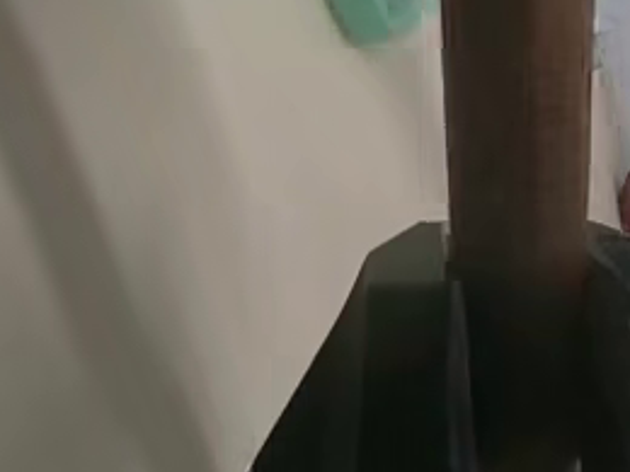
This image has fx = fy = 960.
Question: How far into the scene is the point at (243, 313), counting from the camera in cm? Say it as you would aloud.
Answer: fifteen centimetres

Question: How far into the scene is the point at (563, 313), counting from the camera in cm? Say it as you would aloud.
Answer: eight centimetres

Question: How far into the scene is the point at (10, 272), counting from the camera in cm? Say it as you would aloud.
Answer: eleven centimetres

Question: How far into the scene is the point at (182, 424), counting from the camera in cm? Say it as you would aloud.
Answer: thirteen centimetres

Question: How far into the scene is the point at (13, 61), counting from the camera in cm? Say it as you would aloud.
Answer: twelve centimetres

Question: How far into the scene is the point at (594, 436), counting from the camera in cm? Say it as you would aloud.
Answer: eight centimetres

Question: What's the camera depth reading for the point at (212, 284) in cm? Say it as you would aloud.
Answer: fifteen centimetres

